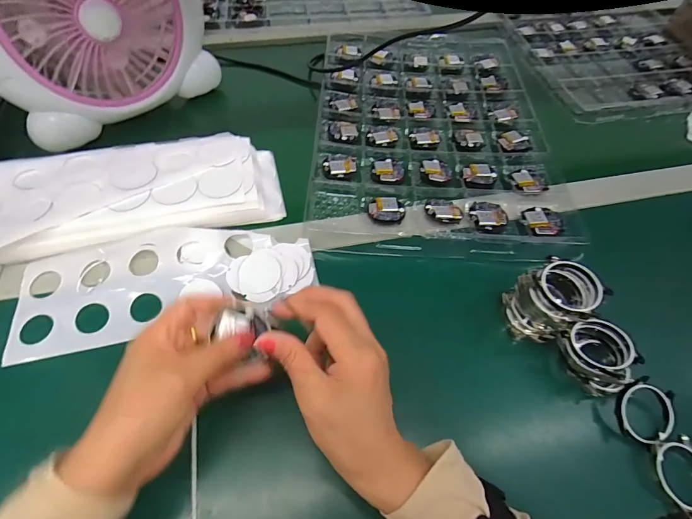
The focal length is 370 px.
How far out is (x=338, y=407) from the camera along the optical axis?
8.60 inches

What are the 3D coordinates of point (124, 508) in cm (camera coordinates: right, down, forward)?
(-13.4, 15.1, 22.4)

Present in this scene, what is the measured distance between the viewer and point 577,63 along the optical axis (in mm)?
612

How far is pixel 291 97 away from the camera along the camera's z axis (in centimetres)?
58.7

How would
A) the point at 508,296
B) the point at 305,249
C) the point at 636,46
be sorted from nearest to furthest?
the point at 508,296 < the point at 305,249 < the point at 636,46

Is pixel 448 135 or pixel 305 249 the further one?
pixel 448 135

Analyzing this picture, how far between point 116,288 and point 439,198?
0.353 m

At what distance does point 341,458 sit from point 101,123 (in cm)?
50.3

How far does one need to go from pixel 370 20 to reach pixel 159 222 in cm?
55.4

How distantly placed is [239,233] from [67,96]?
269 millimetres

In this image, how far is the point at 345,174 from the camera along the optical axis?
0.450 meters

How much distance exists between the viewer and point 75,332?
1.105 feet

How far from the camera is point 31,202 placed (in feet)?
1.208

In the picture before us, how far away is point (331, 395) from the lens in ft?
0.724

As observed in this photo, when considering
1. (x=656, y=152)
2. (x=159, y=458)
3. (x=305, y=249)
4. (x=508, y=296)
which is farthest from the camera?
(x=656, y=152)

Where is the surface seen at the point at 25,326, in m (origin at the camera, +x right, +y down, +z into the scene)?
(-0.291, 0.061, 0.338)

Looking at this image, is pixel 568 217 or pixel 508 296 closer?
pixel 508 296

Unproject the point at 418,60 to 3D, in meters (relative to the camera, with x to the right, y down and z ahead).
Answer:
(0.117, -0.325, 0.605)

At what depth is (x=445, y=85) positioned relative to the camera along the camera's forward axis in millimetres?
568

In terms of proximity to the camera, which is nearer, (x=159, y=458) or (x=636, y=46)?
(x=159, y=458)

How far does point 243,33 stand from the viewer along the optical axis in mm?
641

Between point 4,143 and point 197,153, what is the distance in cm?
25.1

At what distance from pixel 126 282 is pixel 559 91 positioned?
645 mm
